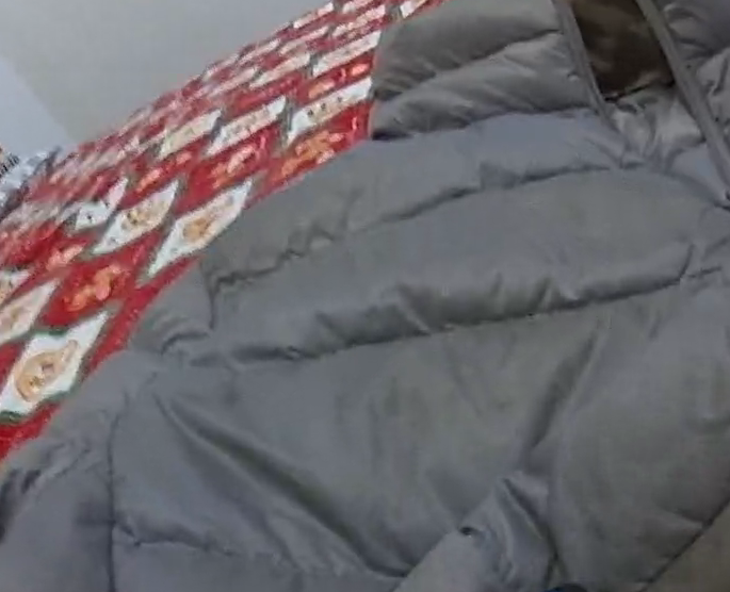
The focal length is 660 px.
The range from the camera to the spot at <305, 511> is 5 inches.
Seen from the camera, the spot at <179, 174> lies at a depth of 24 inches.
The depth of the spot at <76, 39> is 82 inches.
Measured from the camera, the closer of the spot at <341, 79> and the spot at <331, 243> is the spot at <331, 243>.
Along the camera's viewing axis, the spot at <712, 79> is 8 inches out.
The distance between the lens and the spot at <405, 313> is 7 inches.
